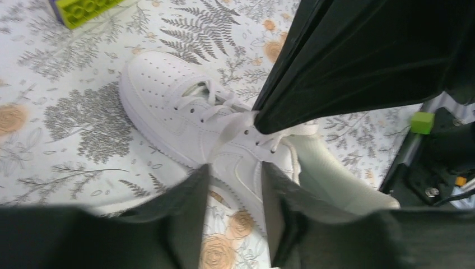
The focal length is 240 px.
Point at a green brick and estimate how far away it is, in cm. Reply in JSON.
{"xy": [78, 10], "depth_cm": 27.3}
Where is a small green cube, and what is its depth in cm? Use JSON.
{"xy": [423, 117], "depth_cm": 38.8}
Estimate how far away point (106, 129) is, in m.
0.25
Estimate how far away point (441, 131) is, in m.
0.39
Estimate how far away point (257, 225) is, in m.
0.26
